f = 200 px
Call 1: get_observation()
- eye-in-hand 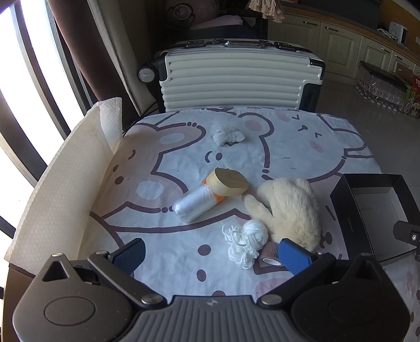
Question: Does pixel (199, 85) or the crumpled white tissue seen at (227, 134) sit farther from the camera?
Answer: pixel (199, 85)

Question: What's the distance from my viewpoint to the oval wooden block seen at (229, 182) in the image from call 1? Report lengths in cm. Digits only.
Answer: 33.2

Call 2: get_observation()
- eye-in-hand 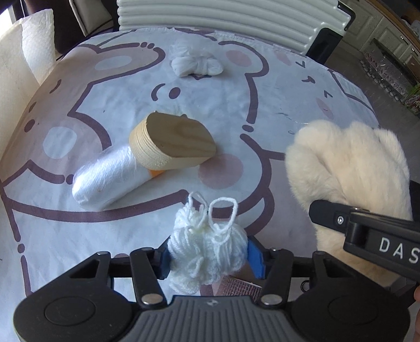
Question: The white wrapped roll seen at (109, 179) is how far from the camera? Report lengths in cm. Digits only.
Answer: 16.2

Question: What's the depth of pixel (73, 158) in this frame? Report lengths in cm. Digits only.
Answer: 20.0

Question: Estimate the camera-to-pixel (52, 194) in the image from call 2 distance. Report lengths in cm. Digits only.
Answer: 17.9

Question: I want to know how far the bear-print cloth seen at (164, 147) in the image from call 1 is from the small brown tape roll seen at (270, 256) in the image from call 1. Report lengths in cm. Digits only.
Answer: 36.1

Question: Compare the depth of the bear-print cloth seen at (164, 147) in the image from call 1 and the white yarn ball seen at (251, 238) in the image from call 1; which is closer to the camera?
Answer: white yarn ball

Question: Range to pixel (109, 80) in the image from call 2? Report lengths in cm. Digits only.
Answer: 26.2

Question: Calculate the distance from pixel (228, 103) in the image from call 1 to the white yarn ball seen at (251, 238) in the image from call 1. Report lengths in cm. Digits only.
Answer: 42.9

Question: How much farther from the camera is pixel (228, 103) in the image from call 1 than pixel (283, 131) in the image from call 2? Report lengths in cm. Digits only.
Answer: 32.4

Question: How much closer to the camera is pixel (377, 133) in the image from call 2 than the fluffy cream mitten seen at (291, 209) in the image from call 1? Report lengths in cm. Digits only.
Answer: 16.1

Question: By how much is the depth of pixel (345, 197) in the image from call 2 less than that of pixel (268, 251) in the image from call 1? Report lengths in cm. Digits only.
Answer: 15.7

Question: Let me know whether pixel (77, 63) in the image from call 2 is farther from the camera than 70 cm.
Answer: no

